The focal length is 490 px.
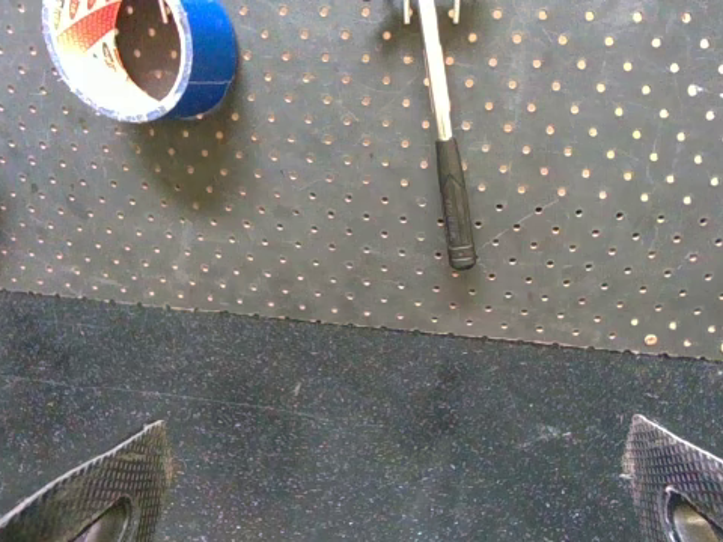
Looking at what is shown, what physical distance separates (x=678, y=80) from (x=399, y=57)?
162 millimetres

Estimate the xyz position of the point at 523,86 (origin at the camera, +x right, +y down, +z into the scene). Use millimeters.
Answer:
(98, -111, 290)

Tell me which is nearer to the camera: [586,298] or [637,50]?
[637,50]

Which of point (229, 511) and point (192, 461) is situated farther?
point (192, 461)

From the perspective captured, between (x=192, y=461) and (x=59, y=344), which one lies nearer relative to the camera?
(x=192, y=461)

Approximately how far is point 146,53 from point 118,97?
0.042m

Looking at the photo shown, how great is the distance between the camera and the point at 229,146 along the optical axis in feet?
1.152

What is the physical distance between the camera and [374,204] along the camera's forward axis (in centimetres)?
34.3

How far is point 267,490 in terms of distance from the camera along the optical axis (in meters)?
0.266

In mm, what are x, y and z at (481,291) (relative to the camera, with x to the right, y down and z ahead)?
(87, 15, 351)

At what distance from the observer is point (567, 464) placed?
267 mm

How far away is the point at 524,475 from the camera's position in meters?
0.263

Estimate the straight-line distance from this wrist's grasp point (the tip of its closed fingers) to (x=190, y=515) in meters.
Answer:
0.204

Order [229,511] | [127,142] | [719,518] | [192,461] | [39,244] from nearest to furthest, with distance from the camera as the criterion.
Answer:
[719,518] < [229,511] < [192,461] < [127,142] < [39,244]

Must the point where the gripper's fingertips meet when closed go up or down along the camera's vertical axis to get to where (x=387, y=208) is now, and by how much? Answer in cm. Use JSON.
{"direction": "up", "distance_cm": 7.5}

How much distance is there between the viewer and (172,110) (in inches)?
11.66

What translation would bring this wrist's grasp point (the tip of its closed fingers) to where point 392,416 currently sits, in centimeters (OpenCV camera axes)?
(1.2, 5.9, 20.7)

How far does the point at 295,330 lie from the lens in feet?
1.270

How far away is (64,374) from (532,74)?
1.200 feet

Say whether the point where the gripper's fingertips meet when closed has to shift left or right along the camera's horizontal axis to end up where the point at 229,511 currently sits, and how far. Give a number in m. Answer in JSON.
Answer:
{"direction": "left", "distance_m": 0.075}

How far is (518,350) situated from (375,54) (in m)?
0.224

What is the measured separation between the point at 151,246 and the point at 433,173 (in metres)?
0.230

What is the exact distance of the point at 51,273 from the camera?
0.436 meters

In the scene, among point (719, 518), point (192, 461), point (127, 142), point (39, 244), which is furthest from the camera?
point (39, 244)

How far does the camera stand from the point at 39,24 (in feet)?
1.135

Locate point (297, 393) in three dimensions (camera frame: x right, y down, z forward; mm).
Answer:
(-41, 81, 328)

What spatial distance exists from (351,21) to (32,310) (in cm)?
34.7
